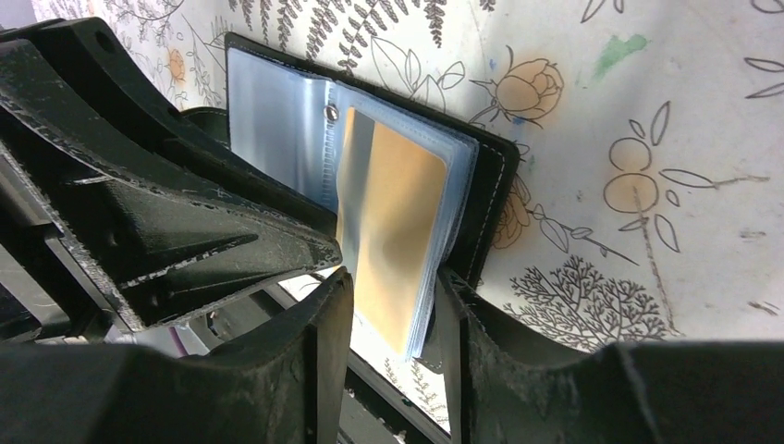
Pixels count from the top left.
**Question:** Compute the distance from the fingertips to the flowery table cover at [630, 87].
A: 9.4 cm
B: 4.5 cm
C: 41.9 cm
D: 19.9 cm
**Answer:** A

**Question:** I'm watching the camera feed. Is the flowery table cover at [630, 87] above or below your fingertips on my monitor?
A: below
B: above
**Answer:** B

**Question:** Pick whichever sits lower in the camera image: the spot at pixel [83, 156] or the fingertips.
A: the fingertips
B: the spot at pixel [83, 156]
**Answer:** A

